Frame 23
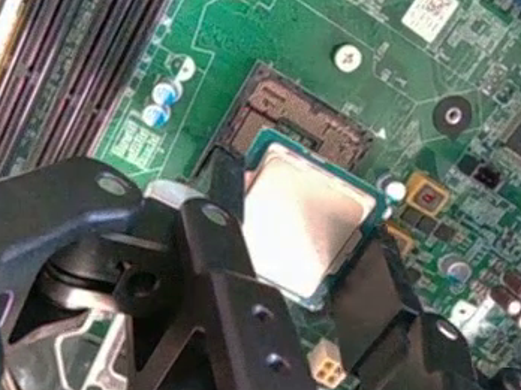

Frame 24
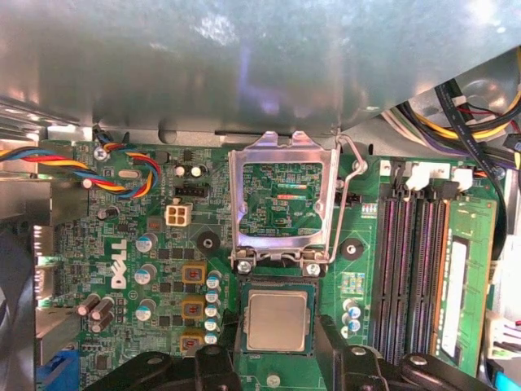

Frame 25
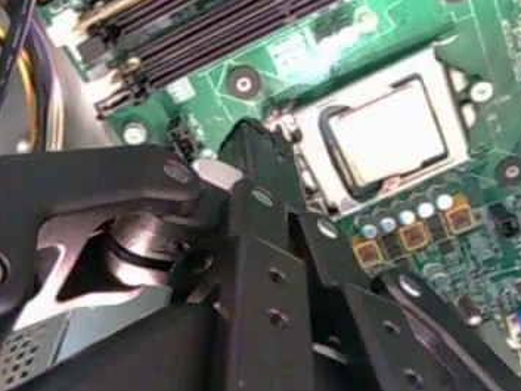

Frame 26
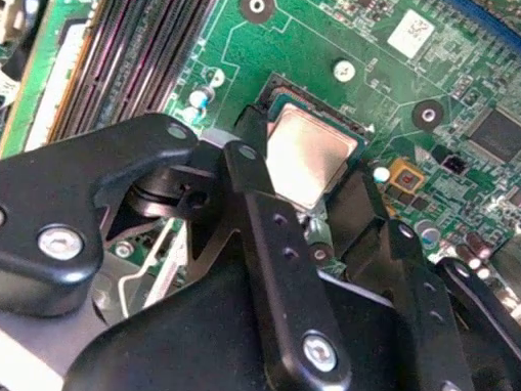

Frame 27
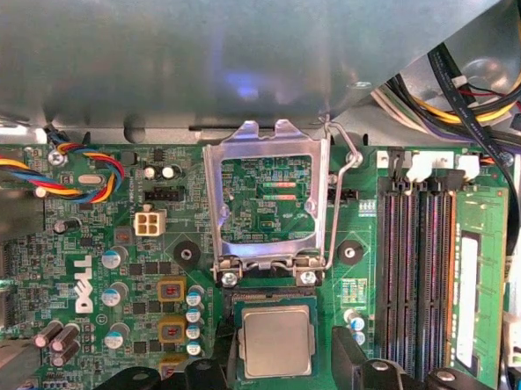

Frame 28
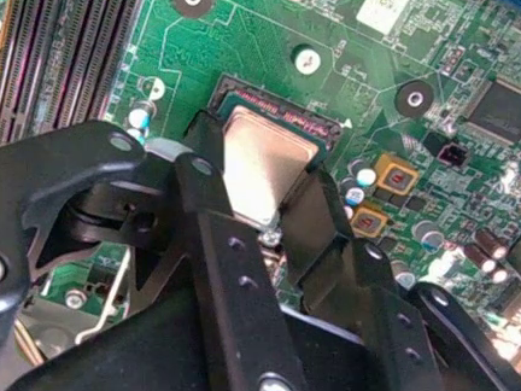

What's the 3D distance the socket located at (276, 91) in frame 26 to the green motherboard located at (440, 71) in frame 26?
approximately 6.0 centimeters
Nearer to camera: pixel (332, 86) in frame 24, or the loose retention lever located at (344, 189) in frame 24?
pixel (332, 86) in frame 24
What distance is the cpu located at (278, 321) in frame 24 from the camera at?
approximately 16.6 centimeters
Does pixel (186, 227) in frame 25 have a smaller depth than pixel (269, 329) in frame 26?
nope
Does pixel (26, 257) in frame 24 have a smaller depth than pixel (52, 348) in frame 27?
yep
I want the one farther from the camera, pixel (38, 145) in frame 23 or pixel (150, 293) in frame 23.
pixel (38, 145) in frame 23
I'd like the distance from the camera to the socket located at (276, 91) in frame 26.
approximately 14.7 centimeters
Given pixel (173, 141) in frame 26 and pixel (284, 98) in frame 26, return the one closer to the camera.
pixel (173, 141) in frame 26
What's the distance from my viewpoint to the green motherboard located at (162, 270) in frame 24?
approximately 17.0 centimeters
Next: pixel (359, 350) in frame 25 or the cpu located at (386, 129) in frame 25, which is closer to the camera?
pixel (359, 350) in frame 25
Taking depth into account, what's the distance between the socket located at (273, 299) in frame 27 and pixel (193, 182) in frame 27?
approximately 6.5 centimeters
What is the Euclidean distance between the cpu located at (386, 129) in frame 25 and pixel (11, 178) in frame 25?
approximately 14.8 centimeters
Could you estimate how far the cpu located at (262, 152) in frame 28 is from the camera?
approximately 15.2 centimeters
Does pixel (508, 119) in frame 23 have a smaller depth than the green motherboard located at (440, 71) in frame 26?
nope
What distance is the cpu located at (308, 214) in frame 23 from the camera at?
approximately 14.8 centimeters
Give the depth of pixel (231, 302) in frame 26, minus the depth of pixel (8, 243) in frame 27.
-8.2 centimeters
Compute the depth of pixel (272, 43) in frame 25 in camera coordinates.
approximately 20.0 centimeters
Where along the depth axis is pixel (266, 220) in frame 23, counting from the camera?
approximately 14.8 centimeters
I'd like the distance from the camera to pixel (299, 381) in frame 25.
approximately 7.5 centimeters
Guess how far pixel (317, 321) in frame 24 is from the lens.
approximately 14.5 centimeters
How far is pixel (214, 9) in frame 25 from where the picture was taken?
approximately 18.9 centimeters
